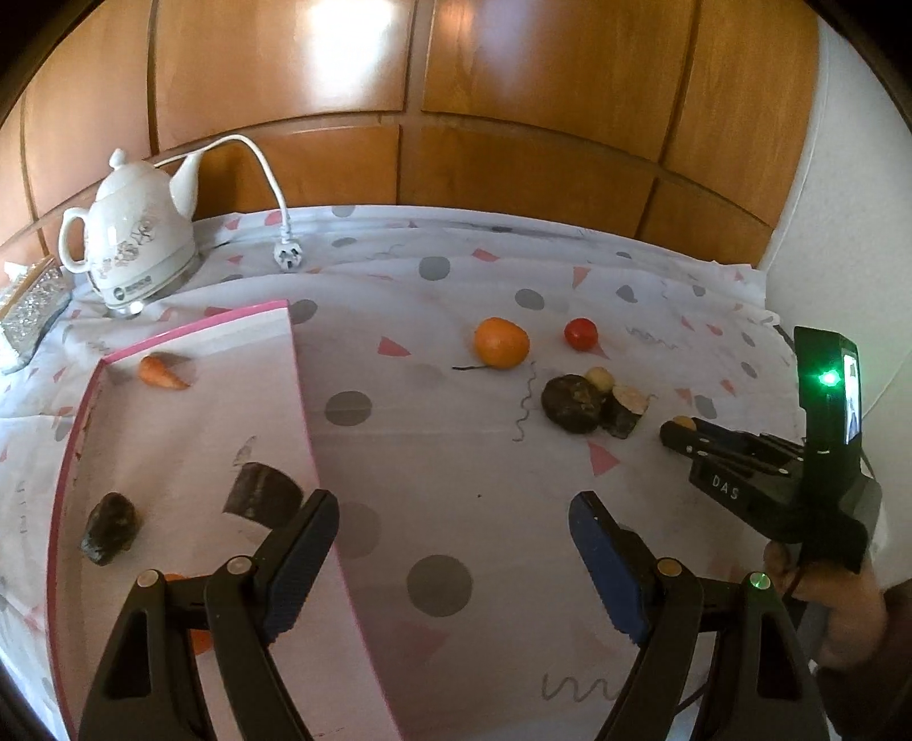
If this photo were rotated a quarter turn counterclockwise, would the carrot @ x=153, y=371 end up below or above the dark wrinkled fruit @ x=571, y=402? below
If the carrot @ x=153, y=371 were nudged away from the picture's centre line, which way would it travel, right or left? left
